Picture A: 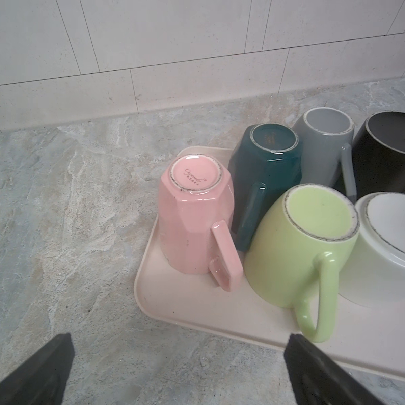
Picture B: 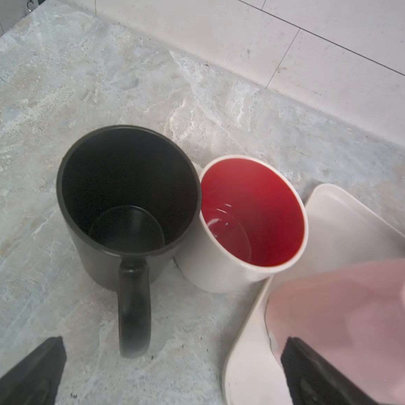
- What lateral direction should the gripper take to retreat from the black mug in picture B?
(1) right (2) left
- 1
